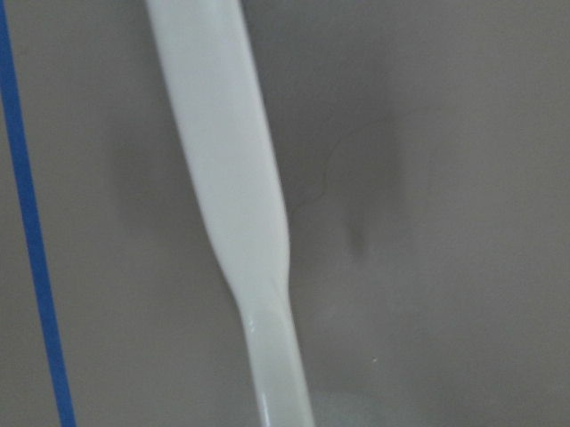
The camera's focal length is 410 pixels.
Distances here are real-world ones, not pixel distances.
Measured point to point, the spot at (x=96, y=224) and the spot at (x=2, y=88) are 0.09 meters apart.
The camera depth at the spot at (x=2, y=88) is 0.23 meters.
Between the spot at (x=272, y=121) and the spot at (x=554, y=173), the distance is 0.16 meters.
The distance from the camera to the spot at (x=554, y=173) is 0.24 meters.
